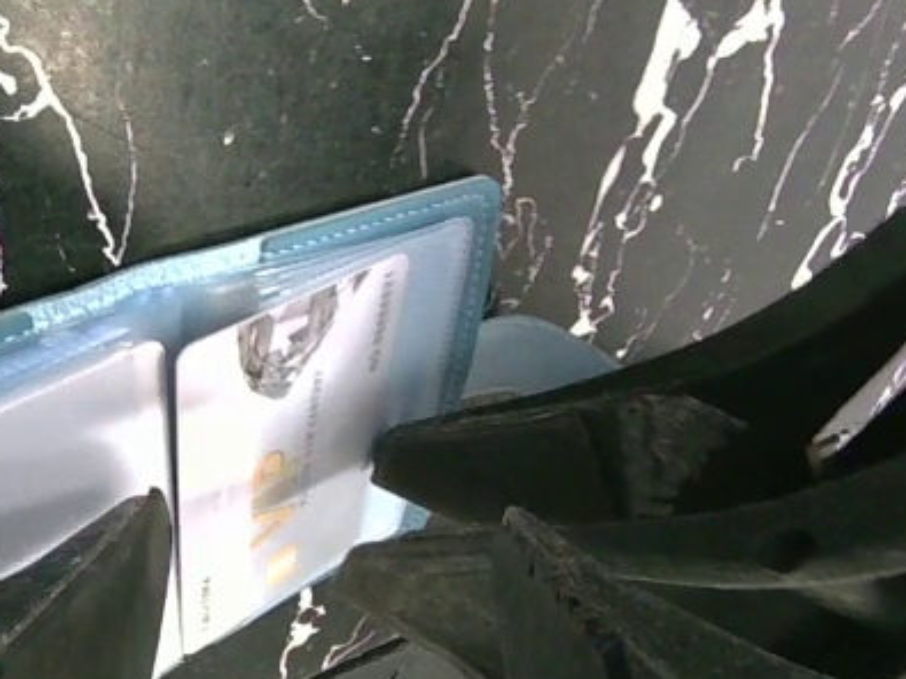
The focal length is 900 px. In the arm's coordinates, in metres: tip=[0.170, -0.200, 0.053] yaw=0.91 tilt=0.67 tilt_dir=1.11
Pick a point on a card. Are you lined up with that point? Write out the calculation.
Card: pixel (285, 402)
Where the gripper would land, going straight down: (233, 423)
Error right in the image: about 0.011 m
Error up in the image: about -0.001 m
Image right, in the arm's axes = (cos(yaw), sin(yaw)) = (cos(0.91), sin(0.91)) = (0.614, 0.790)
Image up, in the arm's axes = (-sin(yaw), cos(yaw)) = (-0.790, 0.614)
Move = error right * image right + error up * image up = 0.011 * (0.614, 0.790) + (-0.001) * (-0.790, 0.614) = (0.008, 0.008) m
Target = tip + move = (0.170, -0.200) + (0.008, 0.008) = (0.178, -0.192) m
Distance to move = sqrt(0.008^2 + 0.008^2) = 0.011 m
Lined up (within 0.02 m)? 0.011 < 0.02, so yes
